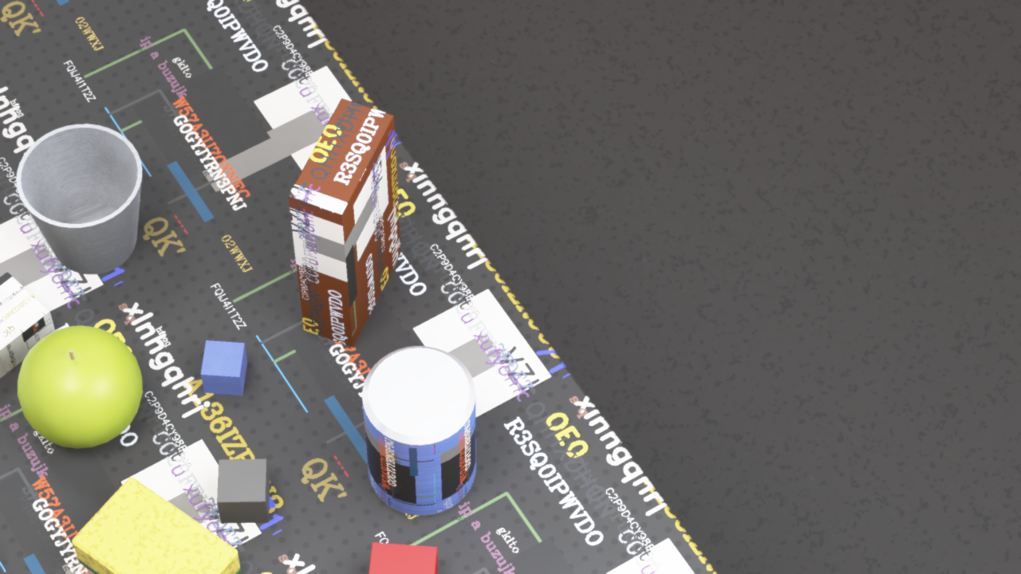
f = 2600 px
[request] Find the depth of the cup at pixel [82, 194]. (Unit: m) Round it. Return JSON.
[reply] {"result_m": 1.9}
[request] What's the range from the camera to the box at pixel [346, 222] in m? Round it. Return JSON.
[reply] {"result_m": 1.7}
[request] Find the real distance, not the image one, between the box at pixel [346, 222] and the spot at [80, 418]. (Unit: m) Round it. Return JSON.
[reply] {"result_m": 0.2}
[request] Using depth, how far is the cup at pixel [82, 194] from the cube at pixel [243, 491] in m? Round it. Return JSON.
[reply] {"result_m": 0.3}
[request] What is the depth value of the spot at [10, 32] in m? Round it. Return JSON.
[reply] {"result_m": 2.0}
